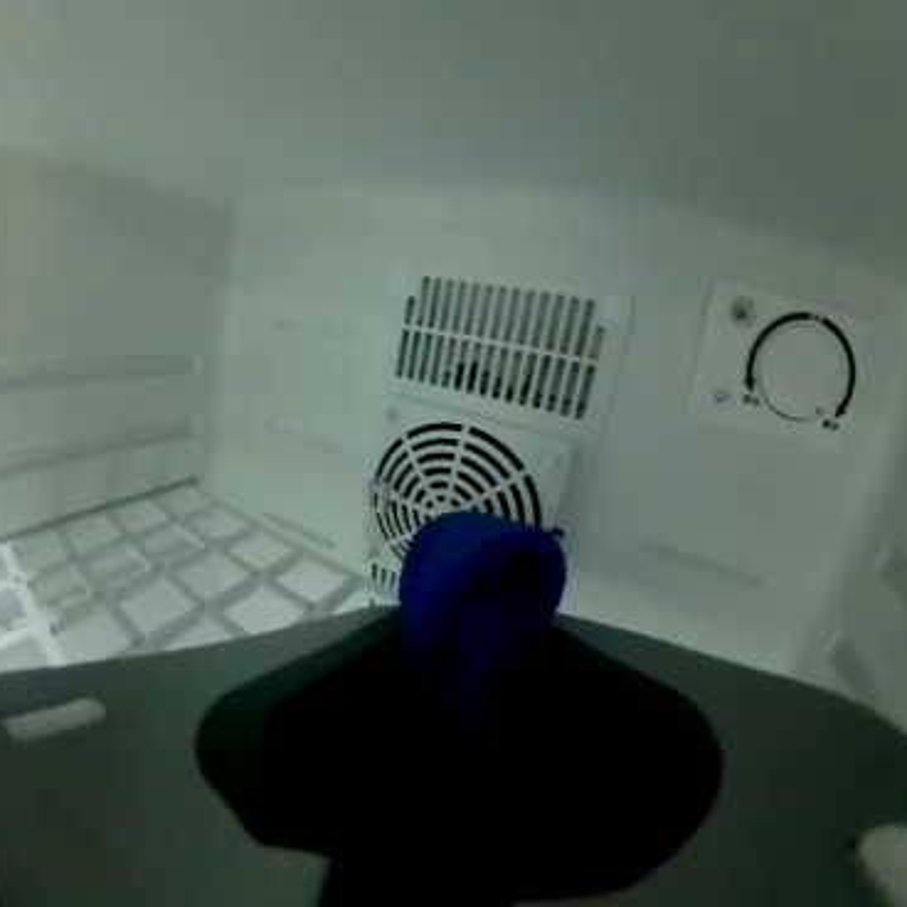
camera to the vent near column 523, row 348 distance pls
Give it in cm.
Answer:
14.7 cm.
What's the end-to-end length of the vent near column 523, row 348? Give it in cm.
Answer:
8.6 cm.
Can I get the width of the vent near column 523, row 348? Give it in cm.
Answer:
4.6 cm.
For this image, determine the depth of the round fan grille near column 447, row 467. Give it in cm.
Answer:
15.8 cm.
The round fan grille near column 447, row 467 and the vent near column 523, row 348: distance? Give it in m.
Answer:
0.059 m.
